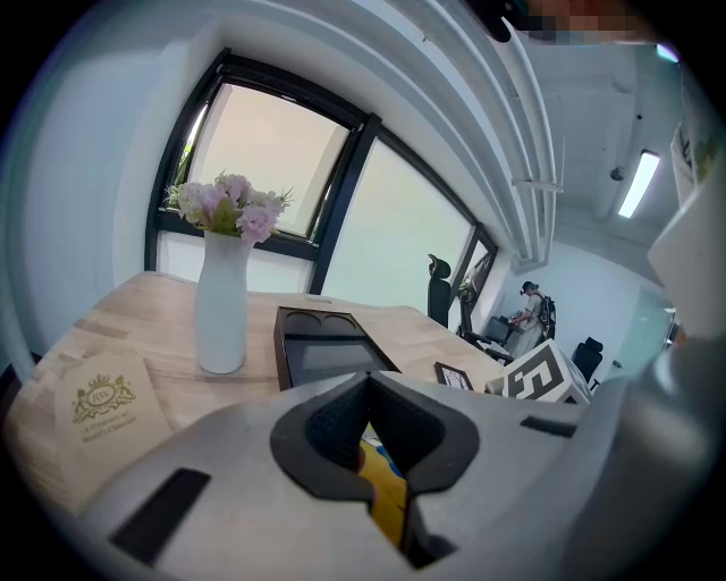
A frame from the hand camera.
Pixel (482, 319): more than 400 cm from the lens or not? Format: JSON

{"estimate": false}

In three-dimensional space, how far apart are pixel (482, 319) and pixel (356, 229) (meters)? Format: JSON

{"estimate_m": 2.449}

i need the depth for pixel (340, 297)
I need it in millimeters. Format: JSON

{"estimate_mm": 1210}

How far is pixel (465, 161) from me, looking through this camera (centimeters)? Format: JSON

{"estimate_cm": 91.9}

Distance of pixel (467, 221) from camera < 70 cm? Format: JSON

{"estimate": false}

